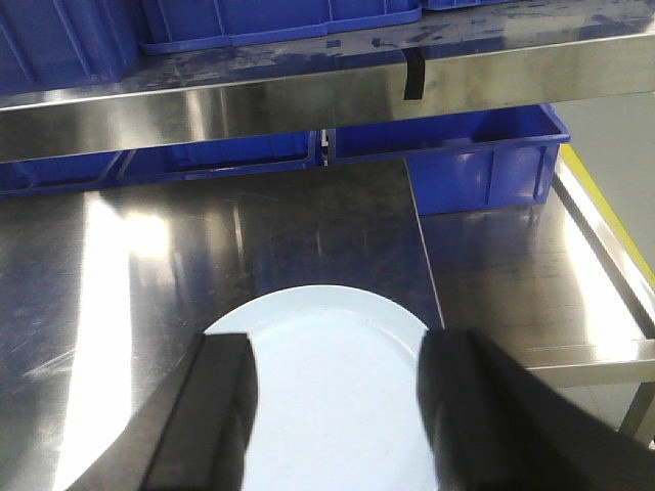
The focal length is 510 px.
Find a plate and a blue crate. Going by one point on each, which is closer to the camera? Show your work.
Plate: at (338, 427), depth ≈ 31.2 cm
Blue crate: at (191, 25), depth ≈ 63.9 cm
Compare the depths: 31.2 < 63.9
Closer: plate
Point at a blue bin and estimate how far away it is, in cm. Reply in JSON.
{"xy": [57, 43], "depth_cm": 54.6}
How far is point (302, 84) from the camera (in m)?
0.493
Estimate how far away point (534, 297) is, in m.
0.901
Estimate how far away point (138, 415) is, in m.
0.087
